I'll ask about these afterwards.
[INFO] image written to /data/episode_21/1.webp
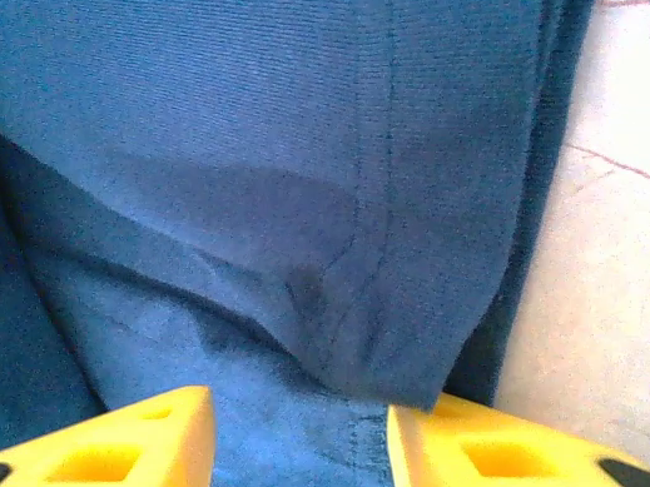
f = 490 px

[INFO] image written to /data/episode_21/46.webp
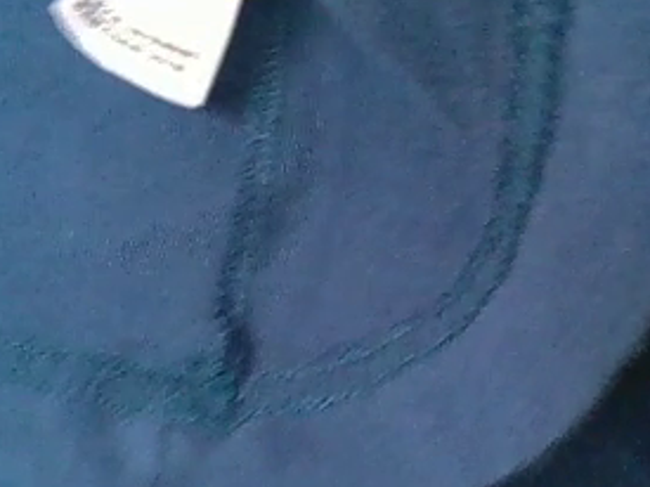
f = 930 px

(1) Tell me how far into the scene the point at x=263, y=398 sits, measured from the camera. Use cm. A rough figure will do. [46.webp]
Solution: It's about 13 centimeters away.
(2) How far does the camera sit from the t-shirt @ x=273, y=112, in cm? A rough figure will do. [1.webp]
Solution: Around 8 centimeters.
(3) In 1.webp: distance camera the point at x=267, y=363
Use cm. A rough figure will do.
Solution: 11 centimeters from the camera.
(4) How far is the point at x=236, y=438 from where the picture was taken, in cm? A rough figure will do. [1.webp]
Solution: 12 centimeters, roughly.
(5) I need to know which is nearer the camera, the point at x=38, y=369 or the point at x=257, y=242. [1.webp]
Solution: Going with the point at x=257, y=242.
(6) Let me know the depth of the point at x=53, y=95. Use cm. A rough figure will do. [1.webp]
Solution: It's 11 centimeters away.
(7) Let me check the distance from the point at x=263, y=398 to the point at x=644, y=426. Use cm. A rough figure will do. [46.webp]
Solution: Around 5 centimeters.
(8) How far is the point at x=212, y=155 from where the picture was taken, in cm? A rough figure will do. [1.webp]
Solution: The point at x=212, y=155 sits about 9 centimeters away.
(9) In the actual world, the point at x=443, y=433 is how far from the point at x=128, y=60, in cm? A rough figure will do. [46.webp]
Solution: It comes to 8 centimeters.
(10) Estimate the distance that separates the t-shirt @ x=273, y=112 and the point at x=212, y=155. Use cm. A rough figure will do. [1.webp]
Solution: ~2 centimeters
